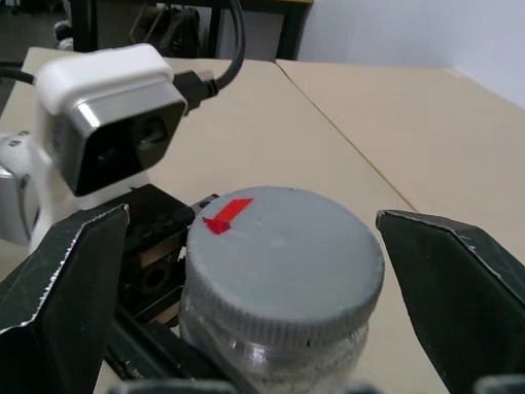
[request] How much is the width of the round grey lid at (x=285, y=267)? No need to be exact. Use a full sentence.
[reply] The physical width of the round grey lid at (x=285, y=267) comes out to 4 cm.
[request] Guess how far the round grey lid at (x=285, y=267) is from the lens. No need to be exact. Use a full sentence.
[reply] Seen from the camera, the round grey lid at (x=285, y=267) lies at a depth of 8 cm.
